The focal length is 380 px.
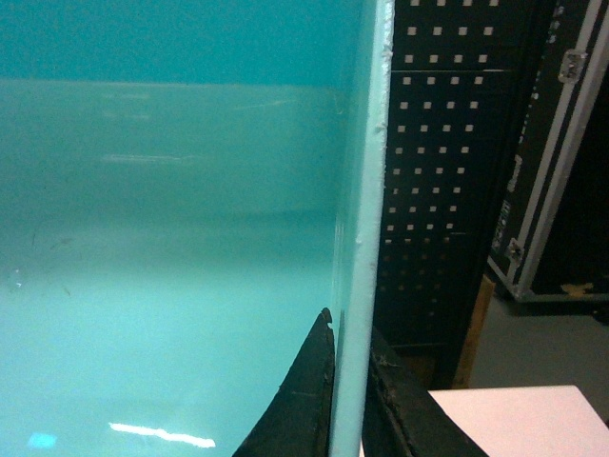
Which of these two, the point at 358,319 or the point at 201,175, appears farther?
the point at 201,175

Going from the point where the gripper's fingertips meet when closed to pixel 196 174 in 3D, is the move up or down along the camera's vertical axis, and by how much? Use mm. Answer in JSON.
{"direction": "up", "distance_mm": 51}

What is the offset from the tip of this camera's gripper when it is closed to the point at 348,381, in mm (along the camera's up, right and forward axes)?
(-5, -2, -28)

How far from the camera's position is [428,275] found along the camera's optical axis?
799 millimetres

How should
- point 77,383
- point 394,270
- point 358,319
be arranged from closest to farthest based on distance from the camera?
point 358,319 < point 77,383 < point 394,270

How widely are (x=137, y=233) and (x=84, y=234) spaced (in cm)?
2.5

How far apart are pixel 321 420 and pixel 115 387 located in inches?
4.56

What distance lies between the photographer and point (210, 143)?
171 mm

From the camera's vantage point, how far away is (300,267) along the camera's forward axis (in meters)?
0.161

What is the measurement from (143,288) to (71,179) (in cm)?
6.3

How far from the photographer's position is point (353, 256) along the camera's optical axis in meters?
0.079

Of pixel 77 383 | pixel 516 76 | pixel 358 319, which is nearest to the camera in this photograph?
pixel 358 319

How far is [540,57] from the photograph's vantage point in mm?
571

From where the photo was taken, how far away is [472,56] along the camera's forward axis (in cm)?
60.3

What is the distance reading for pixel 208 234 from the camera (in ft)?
0.554

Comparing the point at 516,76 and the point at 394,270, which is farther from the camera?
the point at 394,270

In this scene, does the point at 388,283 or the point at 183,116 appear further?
the point at 388,283

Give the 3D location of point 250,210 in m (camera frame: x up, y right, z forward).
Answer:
(0.012, -0.027, 0.170)

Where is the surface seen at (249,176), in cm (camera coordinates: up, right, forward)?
(2.7, -2.8, 17.0)

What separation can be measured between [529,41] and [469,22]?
3.87 inches

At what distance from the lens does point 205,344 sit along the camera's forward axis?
15.3 cm

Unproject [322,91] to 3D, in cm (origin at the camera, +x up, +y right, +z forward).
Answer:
(6.0, 0.4, 15.8)

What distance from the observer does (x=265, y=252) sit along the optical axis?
0.540 ft

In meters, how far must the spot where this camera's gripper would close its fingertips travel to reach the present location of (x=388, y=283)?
0.718

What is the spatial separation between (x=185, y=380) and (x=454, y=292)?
76.7 centimetres

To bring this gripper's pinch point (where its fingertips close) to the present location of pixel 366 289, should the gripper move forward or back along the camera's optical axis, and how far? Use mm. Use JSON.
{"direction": "back", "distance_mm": 26}

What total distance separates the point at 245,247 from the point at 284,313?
3.4 centimetres
